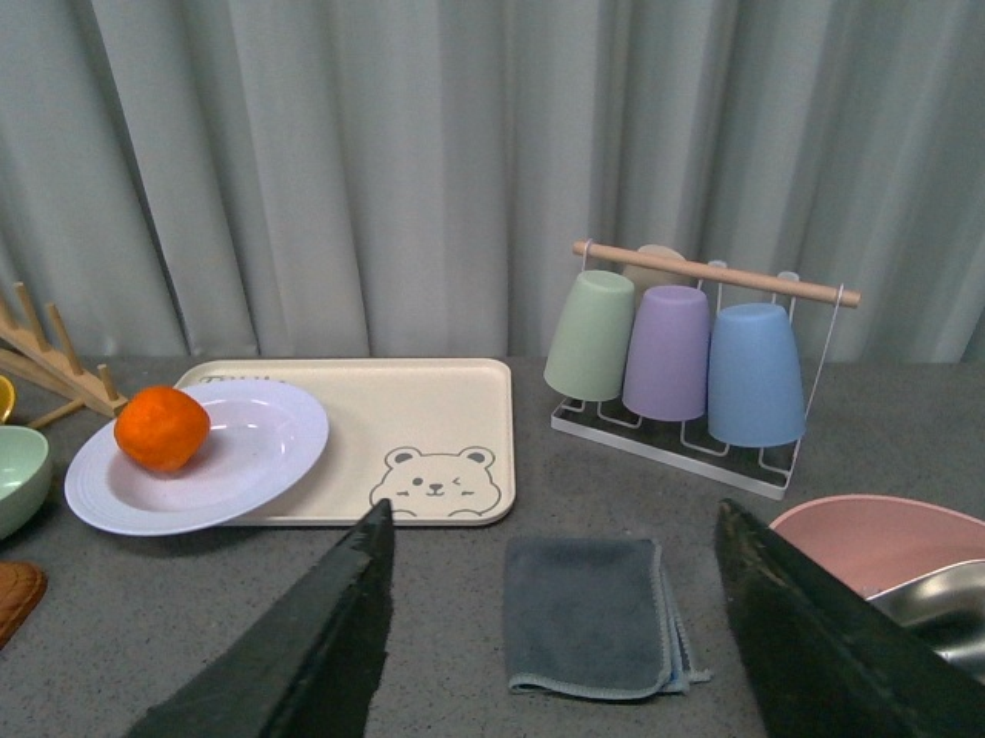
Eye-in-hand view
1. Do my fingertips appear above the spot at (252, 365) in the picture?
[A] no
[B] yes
A
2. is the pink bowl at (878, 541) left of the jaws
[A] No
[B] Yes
A
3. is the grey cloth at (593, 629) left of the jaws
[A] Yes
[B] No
B
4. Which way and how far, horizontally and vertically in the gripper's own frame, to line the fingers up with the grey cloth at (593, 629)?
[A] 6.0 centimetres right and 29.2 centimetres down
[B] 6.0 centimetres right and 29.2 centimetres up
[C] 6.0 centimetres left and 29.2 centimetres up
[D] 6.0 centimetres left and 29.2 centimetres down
A
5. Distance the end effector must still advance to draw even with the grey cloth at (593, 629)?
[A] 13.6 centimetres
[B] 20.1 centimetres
B
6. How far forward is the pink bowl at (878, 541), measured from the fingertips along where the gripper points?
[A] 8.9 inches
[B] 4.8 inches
A
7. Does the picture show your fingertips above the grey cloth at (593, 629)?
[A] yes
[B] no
A
